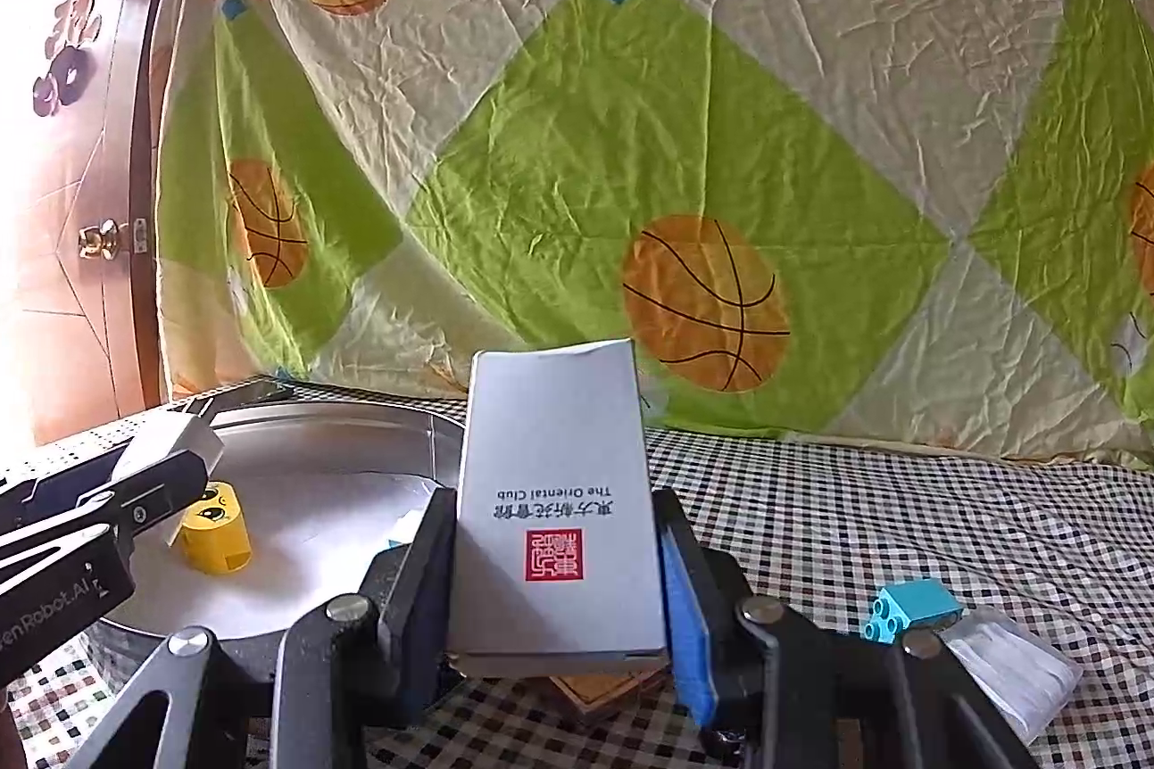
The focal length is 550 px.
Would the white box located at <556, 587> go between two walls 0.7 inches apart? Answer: No
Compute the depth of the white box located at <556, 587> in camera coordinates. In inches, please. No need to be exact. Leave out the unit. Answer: 4
